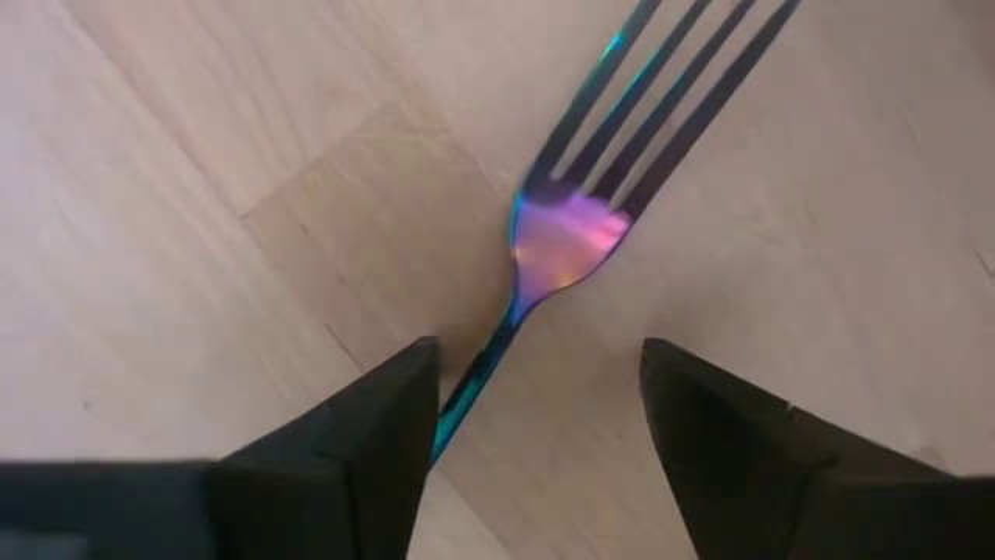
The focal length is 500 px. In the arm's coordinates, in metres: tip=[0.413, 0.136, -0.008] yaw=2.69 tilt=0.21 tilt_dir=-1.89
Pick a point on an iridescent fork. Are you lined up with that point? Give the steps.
Iridescent fork: at (568, 234)
Where the gripper would land: (544, 363)
Error right in the picture ≈ 0.004 m
Error up in the picture ≈ 0.029 m
Picture right, in the arm's axes = (cos(yaw), sin(yaw)) = (cos(2.69), sin(2.69)) = (-0.900, 0.436)
Picture up, in the arm's axes = (-sin(yaw), cos(yaw)) = (-0.436, -0.900)
Move = error right × picture right + error up × picture up = 0.004 × (-0.900, 0.436) + 0.029 × (-0.436, -0.900) = (-0.016, -0.024) m
Target = tip + move = (0.413, 0.136) + (-0.016, -0.024) = (0.397, 0.112) m
Distance to move = √((-0.016)² + (-0.024)²) = 0.029 m
Lined up (within 0.02 m)? 0.029 ≥ 0.02, so no
